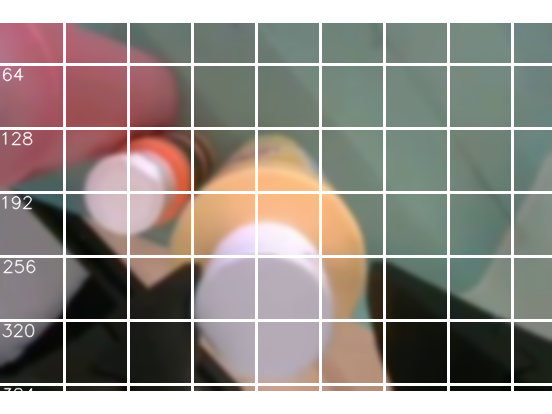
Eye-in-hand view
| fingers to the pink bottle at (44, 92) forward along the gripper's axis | 15 millimetres |
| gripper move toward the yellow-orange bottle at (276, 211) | left: 5 millimetres, up: 19 millimetres, forward: 2 millimetres |
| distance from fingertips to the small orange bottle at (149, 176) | 64 millimetres |
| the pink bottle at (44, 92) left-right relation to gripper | left |
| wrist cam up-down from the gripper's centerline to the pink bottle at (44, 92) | up: 44 millimetres |
